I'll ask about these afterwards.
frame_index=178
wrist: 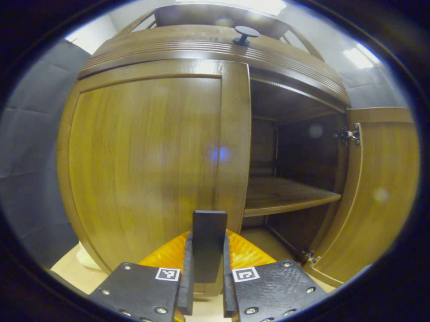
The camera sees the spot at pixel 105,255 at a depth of 128 mm.
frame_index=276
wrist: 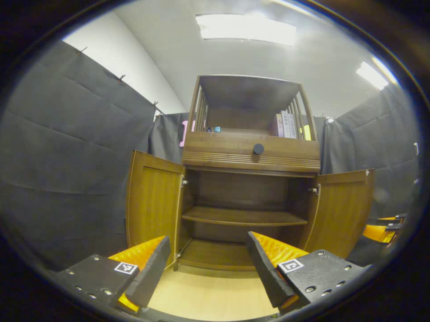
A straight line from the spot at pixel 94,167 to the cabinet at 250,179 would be 982 mm long.
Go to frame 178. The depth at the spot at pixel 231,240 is 106 mm.
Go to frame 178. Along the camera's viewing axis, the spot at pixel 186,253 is 87 mm out.
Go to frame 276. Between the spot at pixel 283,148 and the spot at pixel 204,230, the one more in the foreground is the spot at pixel 283,148.
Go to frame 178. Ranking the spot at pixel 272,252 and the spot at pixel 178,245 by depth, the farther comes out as the spot at pixel 272,252.
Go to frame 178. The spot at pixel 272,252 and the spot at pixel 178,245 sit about 406 mm from each other.
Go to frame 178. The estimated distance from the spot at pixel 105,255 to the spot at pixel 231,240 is 211 mm.
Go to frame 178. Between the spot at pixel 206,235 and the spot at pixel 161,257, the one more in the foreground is the spot at pixel 161,257.
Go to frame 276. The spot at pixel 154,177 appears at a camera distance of 327 mm.
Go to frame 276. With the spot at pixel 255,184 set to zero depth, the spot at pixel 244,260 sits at -244 mm.
